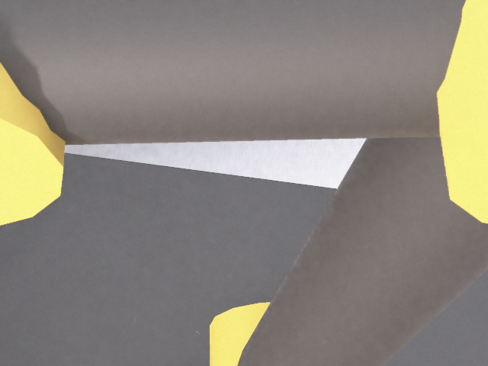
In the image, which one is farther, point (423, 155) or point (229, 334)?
point (229, 334)

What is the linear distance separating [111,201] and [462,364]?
0.37 m

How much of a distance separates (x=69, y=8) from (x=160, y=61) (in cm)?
3.7

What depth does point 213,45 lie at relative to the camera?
29.5 cm

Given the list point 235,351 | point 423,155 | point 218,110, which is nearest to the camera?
point 218,110

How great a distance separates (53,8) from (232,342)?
1.425 feet

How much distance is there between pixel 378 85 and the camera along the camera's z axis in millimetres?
288

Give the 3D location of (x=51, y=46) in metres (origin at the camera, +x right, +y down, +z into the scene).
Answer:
(-0.066, -0.047, 0.309)

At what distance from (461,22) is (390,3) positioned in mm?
23

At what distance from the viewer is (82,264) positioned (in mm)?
876

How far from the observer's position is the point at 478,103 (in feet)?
0.85

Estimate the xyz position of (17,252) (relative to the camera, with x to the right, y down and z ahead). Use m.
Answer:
(-0.220, 0.068, 0.882)

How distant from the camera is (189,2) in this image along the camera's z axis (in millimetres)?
296

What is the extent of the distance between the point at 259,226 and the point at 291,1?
0.61m

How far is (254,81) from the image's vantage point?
0.974 feet

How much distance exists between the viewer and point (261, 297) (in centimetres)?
85.8

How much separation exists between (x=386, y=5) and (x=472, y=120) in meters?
0.05

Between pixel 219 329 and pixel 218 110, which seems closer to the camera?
pixel 218 110

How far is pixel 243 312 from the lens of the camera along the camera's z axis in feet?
2.31

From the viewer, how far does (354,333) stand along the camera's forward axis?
0.48 m

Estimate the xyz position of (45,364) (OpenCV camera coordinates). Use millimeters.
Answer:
(-182, 166, 830)

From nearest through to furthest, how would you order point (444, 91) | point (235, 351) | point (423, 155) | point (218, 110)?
point (444, 91), point (218, 110), point (423, 155), point (235, 351)

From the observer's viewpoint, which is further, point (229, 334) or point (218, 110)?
point (229, 334)
